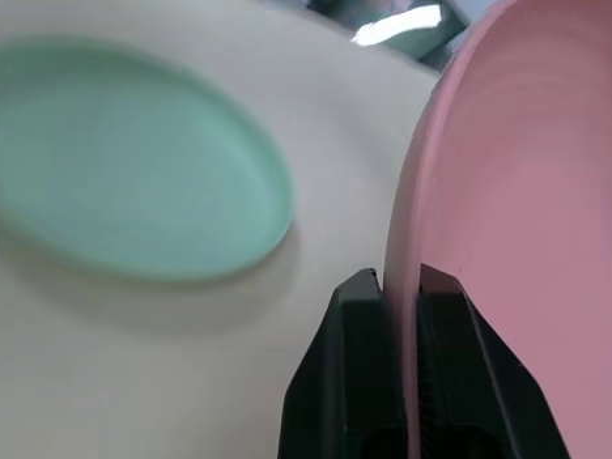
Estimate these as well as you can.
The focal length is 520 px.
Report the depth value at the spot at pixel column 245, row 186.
The spot at pixel column 245, row 186 has a depth from the camera of 34.4 centimetres.
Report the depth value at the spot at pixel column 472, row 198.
The spot at pixel column 472, row 198 has a depth from the camera of 13.2 centimetres.
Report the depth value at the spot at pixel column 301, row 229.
The spot at pixel column 301, row 229 has a depth from the camera of 35.1 centimetres.
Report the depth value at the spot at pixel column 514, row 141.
The spot at pixel column 514, row 141 has a depth from the camera of 14.5 centimetres.
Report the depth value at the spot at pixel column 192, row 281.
The spot at pixel column 192, row 281 has a depth from the camera of 27.6 centimetres.
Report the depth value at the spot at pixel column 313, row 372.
The spot at pixel column 313, row 372 has a depth from the camera of 7.0 centimetres.
